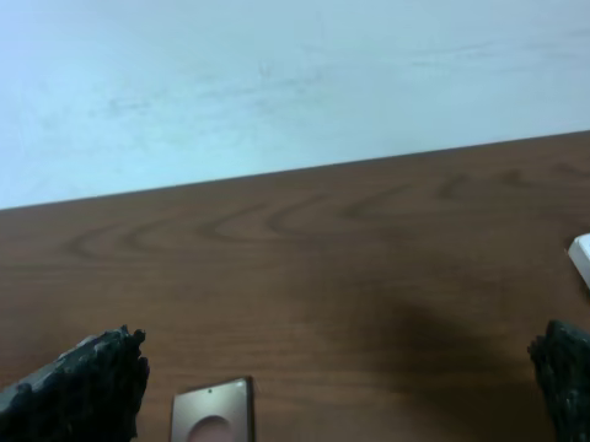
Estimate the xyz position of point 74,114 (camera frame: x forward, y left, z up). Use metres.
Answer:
(0.546, 0.287, 0.139)

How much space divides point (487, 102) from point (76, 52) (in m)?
0.519

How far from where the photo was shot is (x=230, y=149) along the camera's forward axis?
578 millimetres

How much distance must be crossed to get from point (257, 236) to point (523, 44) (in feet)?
1.369

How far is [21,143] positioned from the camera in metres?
0.580

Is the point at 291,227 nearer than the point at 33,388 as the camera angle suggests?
No

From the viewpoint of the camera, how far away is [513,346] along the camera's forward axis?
1.226 ft

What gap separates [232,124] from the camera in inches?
21.67

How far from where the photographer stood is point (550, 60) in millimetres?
478

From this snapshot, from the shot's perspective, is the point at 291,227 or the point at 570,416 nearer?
the point at 570,416

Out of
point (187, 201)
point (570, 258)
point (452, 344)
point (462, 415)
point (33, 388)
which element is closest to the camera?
point (33, 388)

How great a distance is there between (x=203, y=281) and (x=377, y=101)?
327 mm

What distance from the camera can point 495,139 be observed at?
1.843 feet

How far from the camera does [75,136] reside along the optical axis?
1.866ft

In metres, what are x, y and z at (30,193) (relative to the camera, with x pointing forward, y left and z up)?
(0.645, 0.404, 0.042)

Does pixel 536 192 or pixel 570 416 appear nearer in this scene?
pixel 570 416

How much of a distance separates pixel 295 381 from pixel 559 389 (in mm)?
347

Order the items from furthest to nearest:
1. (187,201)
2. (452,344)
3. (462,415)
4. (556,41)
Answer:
(187,201), (556,41), (452,344), (462,415)

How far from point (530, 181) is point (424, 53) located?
224 mm

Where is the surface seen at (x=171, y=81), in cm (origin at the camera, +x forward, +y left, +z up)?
(50.9, 15.2, 17.4)

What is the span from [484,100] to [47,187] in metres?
0.653

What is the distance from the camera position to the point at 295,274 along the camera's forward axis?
0.494 m

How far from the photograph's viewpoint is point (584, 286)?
0.398 m
